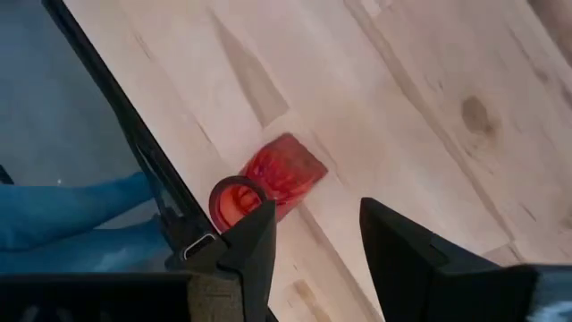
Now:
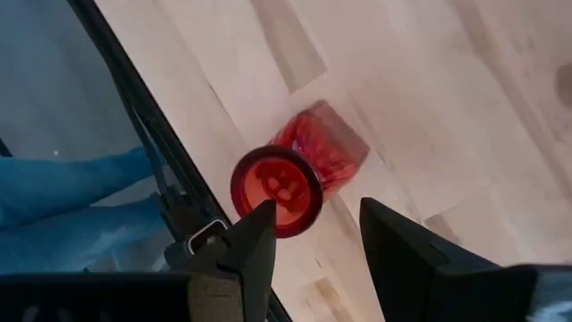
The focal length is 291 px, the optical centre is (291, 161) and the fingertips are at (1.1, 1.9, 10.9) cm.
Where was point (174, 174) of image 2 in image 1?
[172, 198]
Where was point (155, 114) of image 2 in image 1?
[153, 148]
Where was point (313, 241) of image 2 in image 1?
[290, 247]
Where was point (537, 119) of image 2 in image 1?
[453, 140]
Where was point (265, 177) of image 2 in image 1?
[234, 197]
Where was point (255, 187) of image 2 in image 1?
[228, 207]
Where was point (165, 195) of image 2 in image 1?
[164, 215]
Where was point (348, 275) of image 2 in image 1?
[320, 276]
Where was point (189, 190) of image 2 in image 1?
[185, 211]
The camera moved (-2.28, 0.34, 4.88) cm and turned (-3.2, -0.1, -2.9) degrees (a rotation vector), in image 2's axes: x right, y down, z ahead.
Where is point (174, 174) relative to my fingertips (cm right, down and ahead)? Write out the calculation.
Match in image 1: (172, 198)
Lens distortion: small
With the camera's turn undone = (172, 198) rotated by (3.2, 0.1, 2.9) degrees = (172, 176)
Disparity in x = 172 - 174 = -2 px, too small to triangulate
Estimated depth ≈ 24.5 cm
Right of the camera = (x - centre x) · depth / focal length = (174 - 291) · 24.5 / 291 = -9.9 cm
Down from the camera = (y - centre y) · depth / focal length = (174 - 161) · 24.5 / 291 = 1.1 cm
From the fingertips = (right, down, depth) - fingertips = (-9.9, 1.1, 24.5) - (1.1, 1.9, 10.9) = (-11.0, -0.8, 13.6) cm
Would the fingertips close on that exact spot? no
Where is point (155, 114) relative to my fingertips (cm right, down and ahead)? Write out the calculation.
Match in image 1: (153, 148)
Lens distortion: small, but the point shifts too little to triangulate reliably
Estimated depth ≈ 24.6 cm
Right of the camera = (x - centre x) · depth / focal length = (155 - 291) · 24.6 / 291 = -11.5 cm
Down from the camera = (y - centre y) · depth / focal length = (114 - 161) · 24.6 / 291 = -4.0 cm
From the fingertips = (right, down, depth) - fingertips = (-11.5, -4.0, 24.6) - (1.1, 1.9, 10.9) = (-12.6, -5.9, 13.7) cm
Would the fingertips close on that exact spot? no
